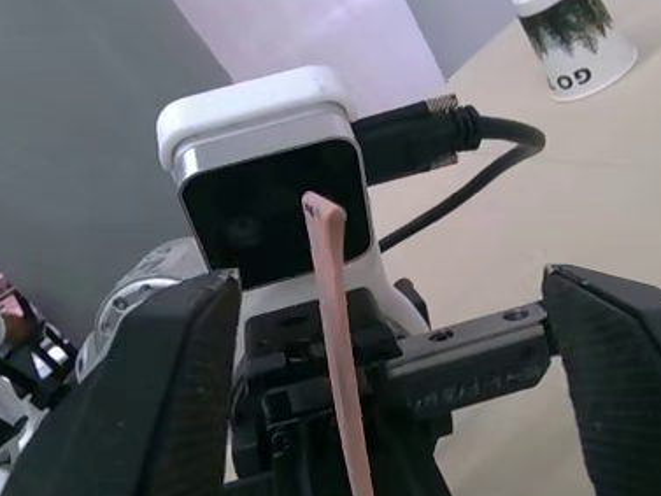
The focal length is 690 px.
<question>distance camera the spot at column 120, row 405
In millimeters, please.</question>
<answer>65 mm</answer>
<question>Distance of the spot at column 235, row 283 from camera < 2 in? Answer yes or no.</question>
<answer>no</answer>
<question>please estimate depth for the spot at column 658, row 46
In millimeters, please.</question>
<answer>550 mm</answer>
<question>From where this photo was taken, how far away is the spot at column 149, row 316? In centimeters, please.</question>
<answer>7.7 cm</answer>
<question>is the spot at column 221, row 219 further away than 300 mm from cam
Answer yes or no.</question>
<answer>no</answer>
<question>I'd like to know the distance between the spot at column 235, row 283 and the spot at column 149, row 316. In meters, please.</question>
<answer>0.019 m</answer>
